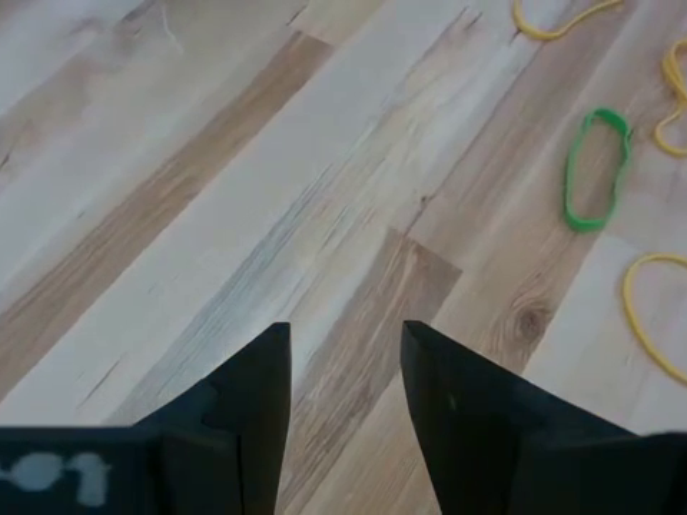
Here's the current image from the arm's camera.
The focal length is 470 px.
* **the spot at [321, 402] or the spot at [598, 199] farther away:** The spot at [598, 199]
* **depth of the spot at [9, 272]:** 214 mm
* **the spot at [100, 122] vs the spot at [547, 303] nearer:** The spot at [547, 303]
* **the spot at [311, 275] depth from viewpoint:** 220 mm
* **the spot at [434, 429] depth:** 87 mm
